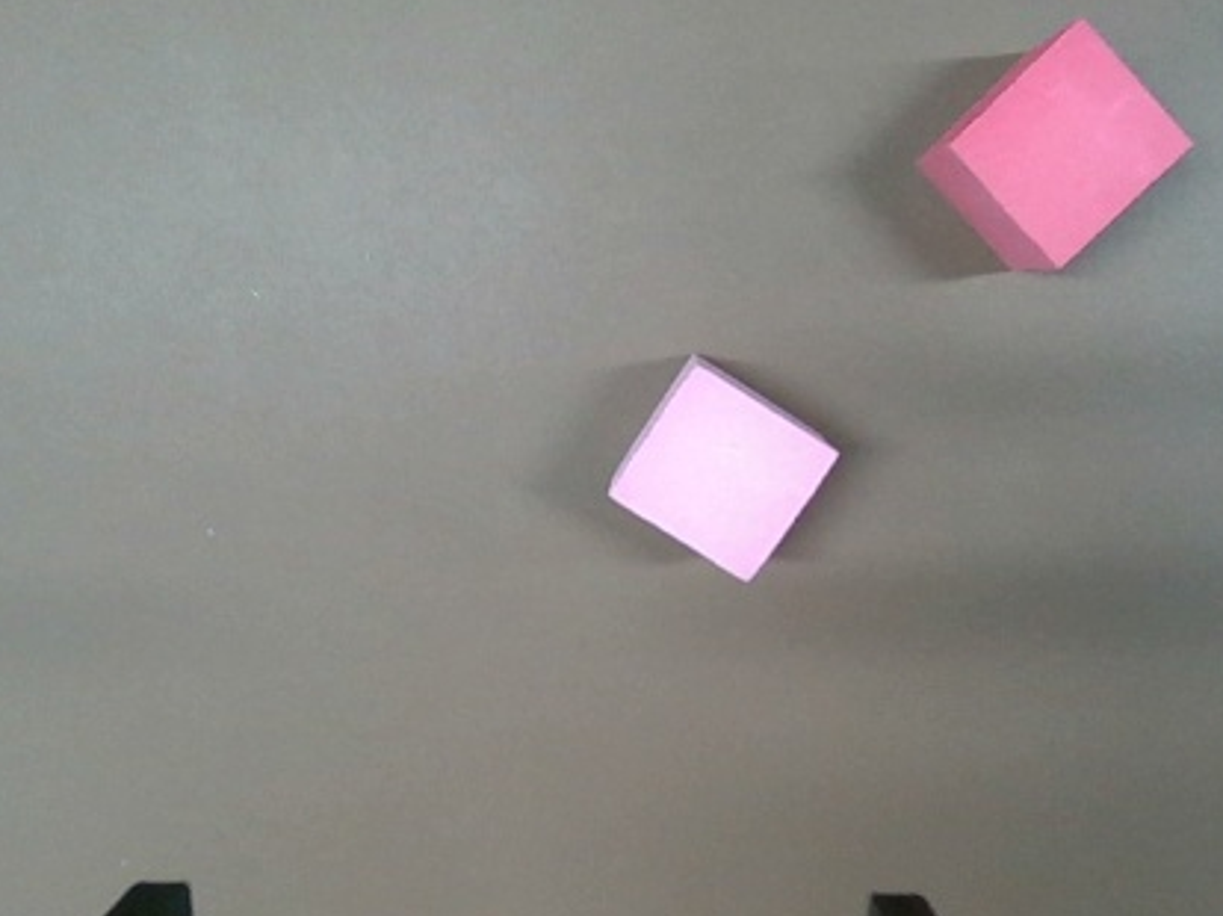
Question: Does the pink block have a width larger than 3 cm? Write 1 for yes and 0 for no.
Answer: 1

